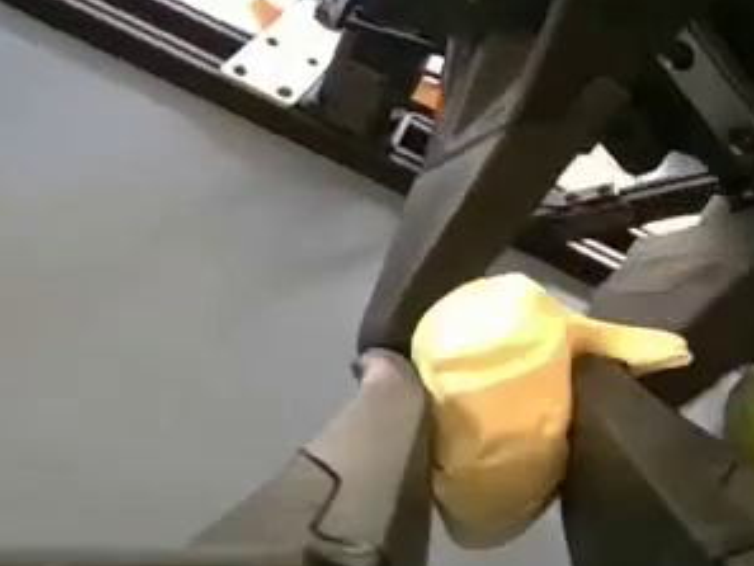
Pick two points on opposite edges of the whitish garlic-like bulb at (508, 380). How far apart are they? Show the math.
True size ≈ 2.3 cm
Endpoints: (432, 305), (566, 437)
Size in the image = √((566 - 432)² + (437 - 305)²) = 188 px
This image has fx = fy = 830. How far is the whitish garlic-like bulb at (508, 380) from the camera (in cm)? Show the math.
Depth = focal length · true size / size in the image = 830 · 2.3 / 188 = 10.2 cm
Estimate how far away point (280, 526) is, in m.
0.064
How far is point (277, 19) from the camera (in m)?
0.571
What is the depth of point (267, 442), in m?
0.328
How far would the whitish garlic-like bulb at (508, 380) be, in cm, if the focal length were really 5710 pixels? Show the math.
Depth = focal length · true size / size in the image = 5710 · 2.3 / 188 = 69.9 cm
